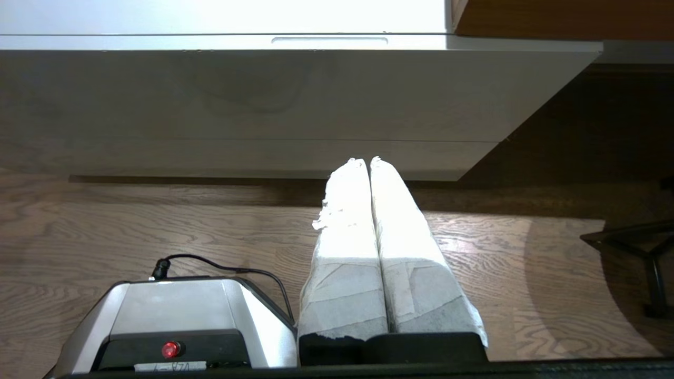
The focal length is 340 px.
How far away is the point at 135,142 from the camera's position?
0.628 m

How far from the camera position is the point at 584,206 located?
896 mm

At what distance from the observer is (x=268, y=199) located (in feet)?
3.024

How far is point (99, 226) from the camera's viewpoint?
0.920 meters

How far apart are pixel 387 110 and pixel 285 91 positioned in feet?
0.473

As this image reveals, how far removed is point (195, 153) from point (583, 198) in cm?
97.7

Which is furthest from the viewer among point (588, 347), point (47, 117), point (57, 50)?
point (588, 347)

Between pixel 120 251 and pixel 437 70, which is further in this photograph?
pixel 120 251

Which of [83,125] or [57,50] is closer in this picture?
[57,50]

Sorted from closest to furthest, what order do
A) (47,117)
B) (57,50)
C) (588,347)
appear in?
(57,50) → (47,117) → (588,347)

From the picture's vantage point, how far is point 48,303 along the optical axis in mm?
889

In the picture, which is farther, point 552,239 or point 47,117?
point 552,239

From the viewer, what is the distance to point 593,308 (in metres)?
0.841

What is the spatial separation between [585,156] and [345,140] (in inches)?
29.58

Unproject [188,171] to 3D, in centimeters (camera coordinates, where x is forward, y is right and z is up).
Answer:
(81.8, -36.6, 5.0)

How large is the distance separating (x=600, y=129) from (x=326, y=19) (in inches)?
37.82

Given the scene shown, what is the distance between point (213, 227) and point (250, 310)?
35.7cm

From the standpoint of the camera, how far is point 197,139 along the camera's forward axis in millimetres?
606

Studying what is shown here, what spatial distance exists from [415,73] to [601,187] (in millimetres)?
827

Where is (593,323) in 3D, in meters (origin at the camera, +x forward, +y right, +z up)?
(0.832, 0.630, -0.327)

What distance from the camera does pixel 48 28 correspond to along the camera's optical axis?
1.178 feet

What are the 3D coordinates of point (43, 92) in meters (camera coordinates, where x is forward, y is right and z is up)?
(0.443, -0.394, 0.132)

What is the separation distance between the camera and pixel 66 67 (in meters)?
0.385
